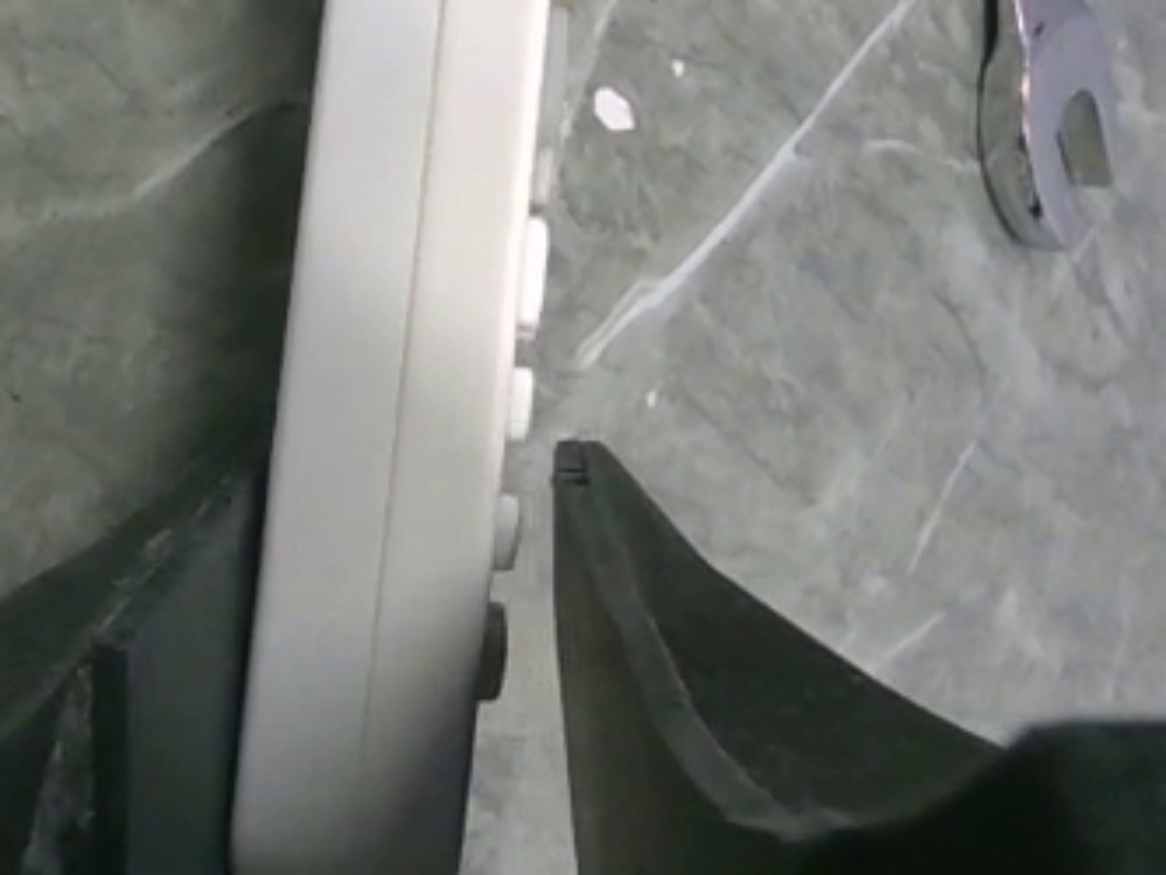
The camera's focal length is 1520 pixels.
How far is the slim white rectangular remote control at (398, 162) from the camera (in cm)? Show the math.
Actual size ≈ 1.9 cm
Opposite edges: (309, 152), (529, 177)
Size in the image = sqrt((529 - 309)^2 + (177 - 152)^2) = 221 px
Distance from the camera = focal length * actual size / size in the image = 1520 * 1.9 / 221 = 13.1 cm
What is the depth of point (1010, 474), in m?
0.281
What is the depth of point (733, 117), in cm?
21.5
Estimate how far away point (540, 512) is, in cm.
18.4
